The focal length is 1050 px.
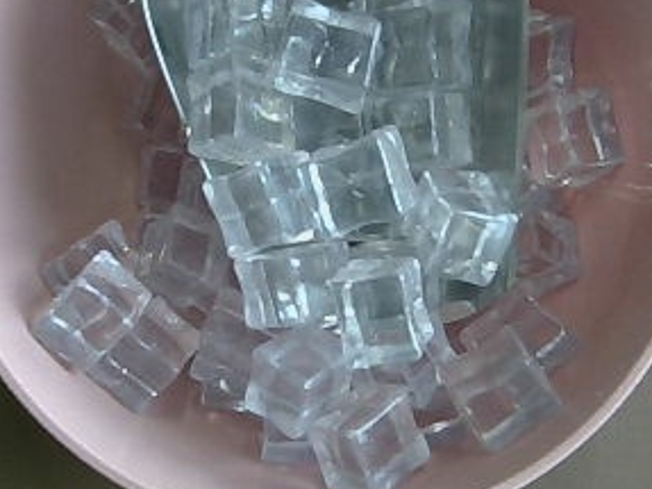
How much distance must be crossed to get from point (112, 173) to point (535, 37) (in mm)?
141

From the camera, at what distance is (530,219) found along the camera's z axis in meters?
0.321

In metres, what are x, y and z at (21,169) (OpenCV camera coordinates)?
(-0.089, -0.022, 0.304)

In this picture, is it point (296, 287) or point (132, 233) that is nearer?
point (296, 287)

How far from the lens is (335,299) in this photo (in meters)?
0.279

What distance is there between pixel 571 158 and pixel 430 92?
5.8 cm

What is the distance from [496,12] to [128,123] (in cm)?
12.9

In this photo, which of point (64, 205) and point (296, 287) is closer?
point (296, 287)

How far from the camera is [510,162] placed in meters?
0.284

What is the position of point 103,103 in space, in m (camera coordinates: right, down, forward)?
(-0.072, -0.045, 0.338)

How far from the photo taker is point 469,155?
0.934 feet

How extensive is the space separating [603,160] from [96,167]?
0.519 ft

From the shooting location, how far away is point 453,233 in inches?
10.85

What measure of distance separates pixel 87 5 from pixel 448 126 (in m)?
0.115

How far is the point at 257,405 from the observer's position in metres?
0.291

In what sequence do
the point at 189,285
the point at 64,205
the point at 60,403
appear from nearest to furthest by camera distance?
1. the point at 60,403
2. the point at 189,285
3. the point at 64,205

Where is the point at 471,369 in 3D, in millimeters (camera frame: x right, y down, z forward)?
(40, 35, 291)

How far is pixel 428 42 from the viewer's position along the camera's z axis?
283 millimetres

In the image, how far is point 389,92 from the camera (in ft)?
0.924

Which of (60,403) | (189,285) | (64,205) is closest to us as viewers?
(60,403)

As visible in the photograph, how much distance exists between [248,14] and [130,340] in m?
0.095

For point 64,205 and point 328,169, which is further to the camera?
point 64,205

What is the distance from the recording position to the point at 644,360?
10.51 inches
